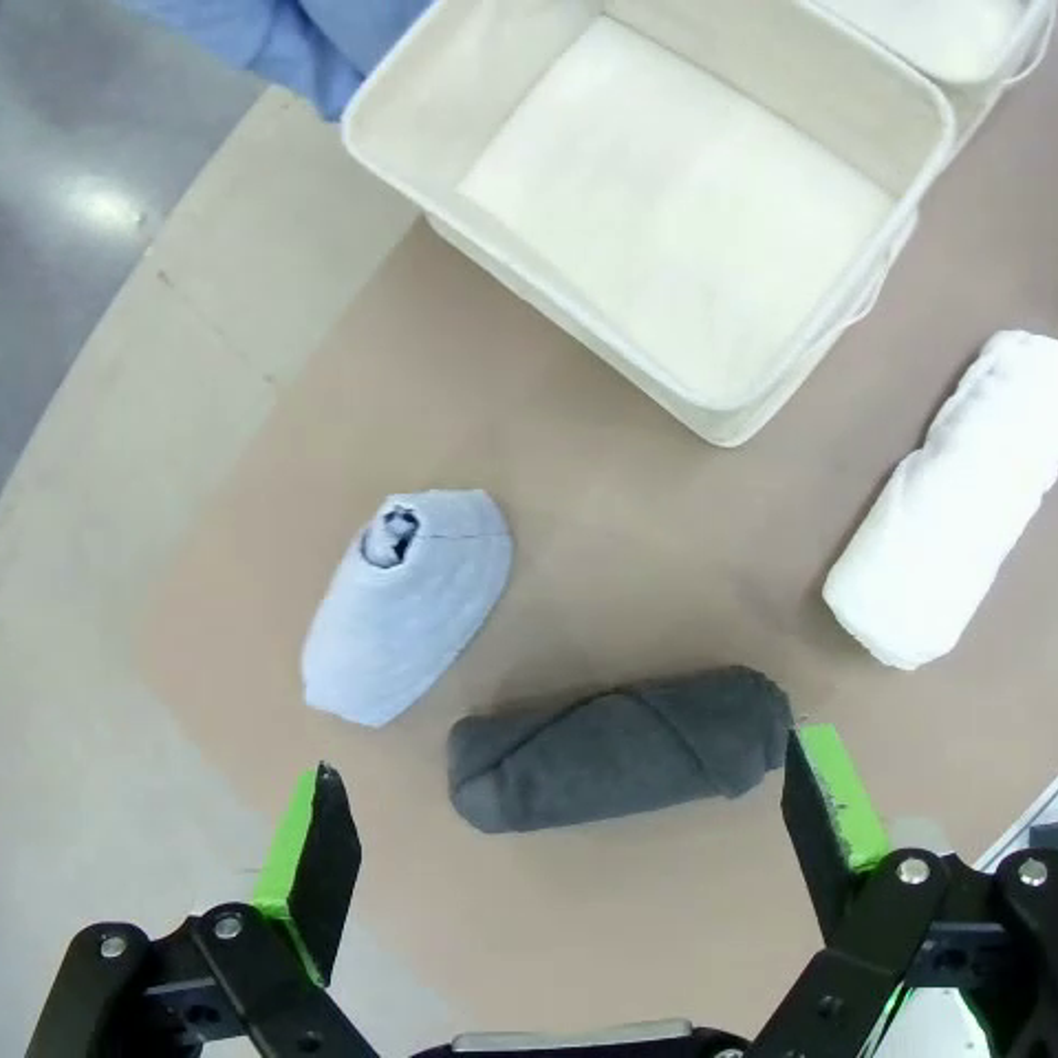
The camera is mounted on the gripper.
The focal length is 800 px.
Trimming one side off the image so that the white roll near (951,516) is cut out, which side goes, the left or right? right
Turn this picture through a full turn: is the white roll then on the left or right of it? right
